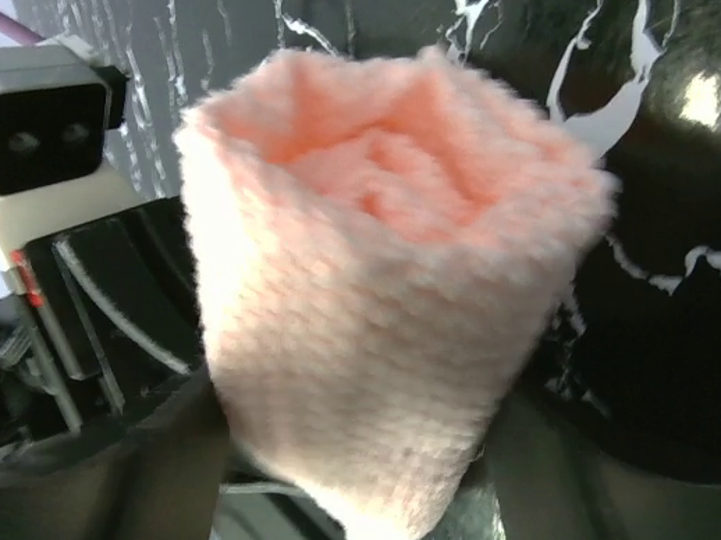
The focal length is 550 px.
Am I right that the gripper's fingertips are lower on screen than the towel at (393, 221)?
Yes.

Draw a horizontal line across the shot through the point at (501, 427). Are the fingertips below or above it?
Above.

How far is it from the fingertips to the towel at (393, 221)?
6.6 cm.

